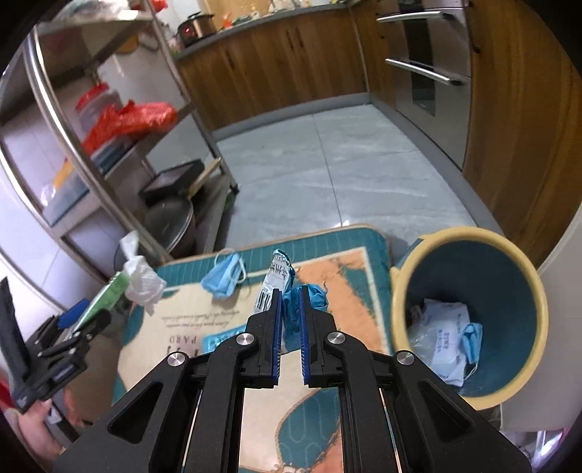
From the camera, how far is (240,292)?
0.353m

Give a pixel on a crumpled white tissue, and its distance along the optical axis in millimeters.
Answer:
(142,278), 212 millimeters

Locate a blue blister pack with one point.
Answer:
(222, 337)

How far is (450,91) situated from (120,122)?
895 mm

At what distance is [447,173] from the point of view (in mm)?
650

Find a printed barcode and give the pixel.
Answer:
(263, 301)

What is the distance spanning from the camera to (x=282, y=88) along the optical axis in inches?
49.43

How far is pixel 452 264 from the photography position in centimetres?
30.4

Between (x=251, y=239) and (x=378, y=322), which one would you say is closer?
(x=378, y=322)

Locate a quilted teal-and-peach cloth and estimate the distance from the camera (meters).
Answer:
(349, 269), 0.318 meters

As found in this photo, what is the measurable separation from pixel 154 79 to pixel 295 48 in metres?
0.880

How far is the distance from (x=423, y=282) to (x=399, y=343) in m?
0.172

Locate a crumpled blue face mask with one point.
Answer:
[224, 278]

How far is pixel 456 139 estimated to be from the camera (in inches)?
20.29

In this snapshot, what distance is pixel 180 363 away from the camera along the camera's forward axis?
57mm

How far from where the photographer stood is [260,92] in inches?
50.33

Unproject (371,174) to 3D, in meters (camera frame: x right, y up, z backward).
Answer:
(0.311, 0.257, -0.811)

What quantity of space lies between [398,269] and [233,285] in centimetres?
24.7

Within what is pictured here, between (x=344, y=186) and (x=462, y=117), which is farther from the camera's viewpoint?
(x=344, y=186)

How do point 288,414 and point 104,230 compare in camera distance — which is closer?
point 288,414

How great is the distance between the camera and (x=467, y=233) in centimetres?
26.2

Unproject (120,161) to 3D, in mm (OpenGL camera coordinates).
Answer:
(-353, 164, -343)
